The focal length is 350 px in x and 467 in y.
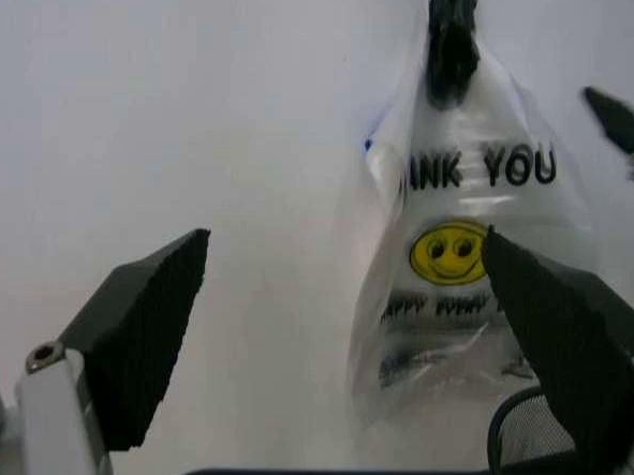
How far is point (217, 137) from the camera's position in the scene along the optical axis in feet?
1.36

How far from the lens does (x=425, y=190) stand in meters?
0.47

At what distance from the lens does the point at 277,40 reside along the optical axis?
0.40 meters

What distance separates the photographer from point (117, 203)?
1.348 ft

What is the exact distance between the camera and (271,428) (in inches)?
19.93

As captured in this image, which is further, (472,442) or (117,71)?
(472,442)

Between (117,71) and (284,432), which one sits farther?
(284,432)

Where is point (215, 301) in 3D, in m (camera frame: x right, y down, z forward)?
(-0.134, 0.063, 0.455)

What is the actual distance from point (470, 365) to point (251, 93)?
404 mm

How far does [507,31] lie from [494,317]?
0.28m

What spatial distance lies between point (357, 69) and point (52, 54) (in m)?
0.34

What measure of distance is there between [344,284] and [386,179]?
0.487ft

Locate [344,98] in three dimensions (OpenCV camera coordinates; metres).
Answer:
(0.034, -0.129, 0.430)

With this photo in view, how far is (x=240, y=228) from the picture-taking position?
442 millimetres

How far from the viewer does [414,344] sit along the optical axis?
0.50m

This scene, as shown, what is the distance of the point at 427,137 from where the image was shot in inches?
17.98
